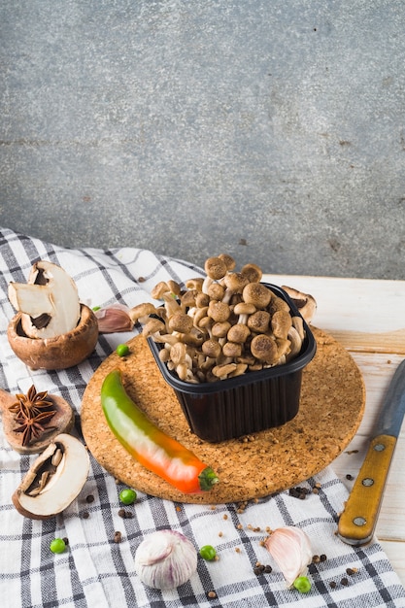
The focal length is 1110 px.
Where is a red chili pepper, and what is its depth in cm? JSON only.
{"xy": [151, 441], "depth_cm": 73.9}
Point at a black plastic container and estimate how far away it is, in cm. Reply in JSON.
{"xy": [243, 392], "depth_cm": 72.5}
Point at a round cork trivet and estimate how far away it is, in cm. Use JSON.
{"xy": [234, 456], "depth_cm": 74.0}
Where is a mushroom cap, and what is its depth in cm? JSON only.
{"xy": [56, 345], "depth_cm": 81.4}
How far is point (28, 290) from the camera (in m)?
0.791
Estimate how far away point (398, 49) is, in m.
1.019
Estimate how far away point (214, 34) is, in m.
1.029
